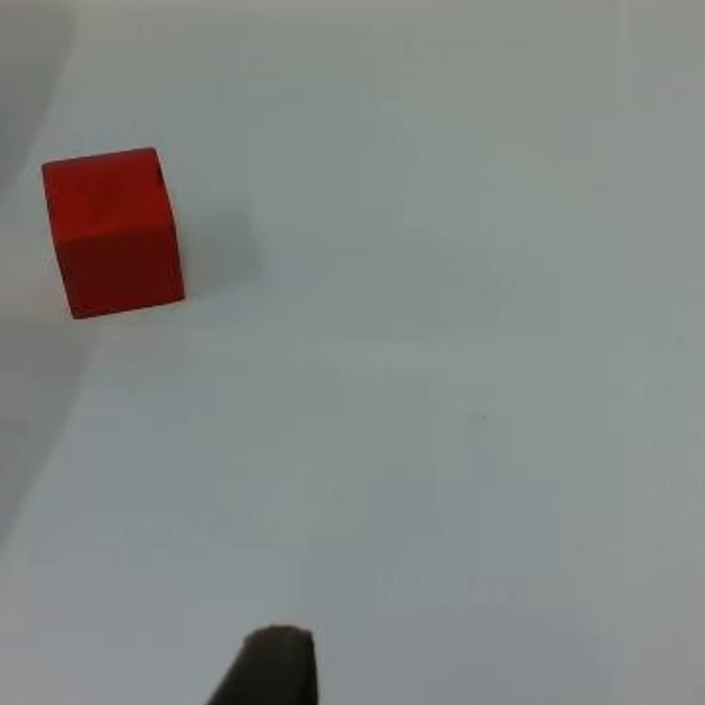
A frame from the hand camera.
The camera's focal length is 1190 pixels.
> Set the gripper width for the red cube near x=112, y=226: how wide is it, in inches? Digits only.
1.9
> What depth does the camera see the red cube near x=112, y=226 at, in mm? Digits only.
487
